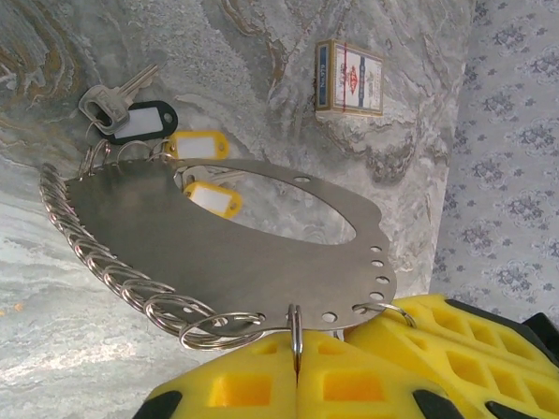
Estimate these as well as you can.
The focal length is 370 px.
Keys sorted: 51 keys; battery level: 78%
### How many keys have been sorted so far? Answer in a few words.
51 keys

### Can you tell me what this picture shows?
A yellow gripper is at a metal plate lined with rings, with tagged keys and a small card box on a grey marbled surface.

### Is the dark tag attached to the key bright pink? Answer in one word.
No

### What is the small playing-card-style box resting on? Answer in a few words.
The grey marbled surface

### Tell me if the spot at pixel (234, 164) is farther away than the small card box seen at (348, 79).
No.

